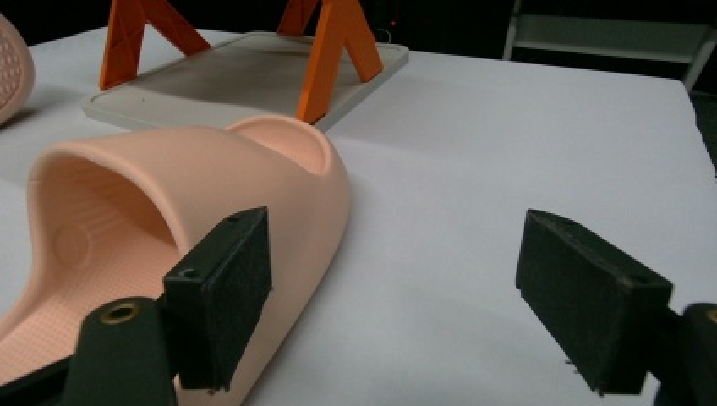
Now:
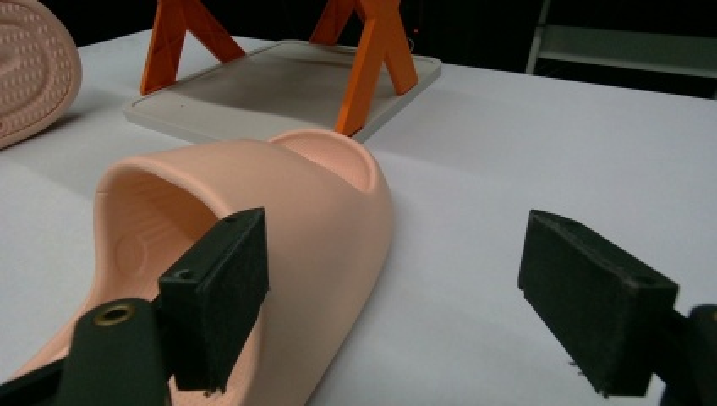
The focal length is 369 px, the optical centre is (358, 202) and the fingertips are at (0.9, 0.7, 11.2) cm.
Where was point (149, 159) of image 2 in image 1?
[84, 145]
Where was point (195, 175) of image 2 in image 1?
[133, 161]
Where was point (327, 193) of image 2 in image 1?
[279, 177]
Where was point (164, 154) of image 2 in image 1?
[101, 140]
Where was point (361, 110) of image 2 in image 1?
[322, 97]
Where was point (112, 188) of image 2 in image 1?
[45, 176]
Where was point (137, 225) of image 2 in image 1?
[79, 215]
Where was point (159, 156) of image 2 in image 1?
[95, 142]
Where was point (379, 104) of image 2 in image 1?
[343, 91]
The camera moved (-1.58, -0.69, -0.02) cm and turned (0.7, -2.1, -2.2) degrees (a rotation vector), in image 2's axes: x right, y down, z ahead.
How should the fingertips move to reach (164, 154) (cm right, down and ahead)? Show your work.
In image 1: (101, 140)
Lens distortion: small
Corrected for the turn = (101, 140) rotated by (-0.7, 2.1, 2.2) degrees = (123, 137)
Parallax in x = 123 - 164 = -41 px
Pixels from centre = 123 - 358 = -235 px
Depth = (focal length * move right - pixels from centre * move ahead) / parallax = (369 * (-1.58) - (-235) * (-0.02)) / (-41) = (-583.02 - 4.7) / (-41) = -587.72 / (-41) = 14.3 cm
Right of the camera = (x - centre x) * depth / focal length = (164 - 358) * 14.3 / 369 = -7.5 cm
Down from the camera = (y - centre y) * depth / focal length = (154 - 202) * 14.3 / 369 = -1.9 cm
From the fingertips = (right, down, depth) - fingertips = (-7.5, -1.9, 14.3) - (0.9, 0.7, 11.2) = (-8.4, -2.6, 3.1) cm
Between the fingers? no
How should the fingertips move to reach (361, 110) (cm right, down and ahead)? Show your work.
In image 1: (322, 97)
Lens distortion: small
Corrected for the turn = (322, 97) rotated by (-0.7, 2.1, 2.2) degrees = (340, 101)
Parallax in x = 340 - 361 = -21 px
Pixels from centre = 340 - 358 = -18 px
Depth = (focal length * move right - pixels from centre * move ahead) / parallax = (369 * (-1.58) - (-18) * (-0.02)) / (-21) = (-583.02 - 0.36) / (-21) = -583.38 / (-21) = 27.8 cm
Right of the camera = (x - centre x) * depth / focal length = (361 - 358) * 27.8 / 369 = 0.2 cm
Down from the camera = (y - centre y) * depth / focal length = (110 - 202) * 27.8 / 369 = -6.9 cm
From the fingertips = (right, down, depth) - fingertips = (0.2, -6.9, 27.8) - (0.9, 0.7, 11.2) = (-0.7, -7.6, 16.6) cm
Between the fingers? no
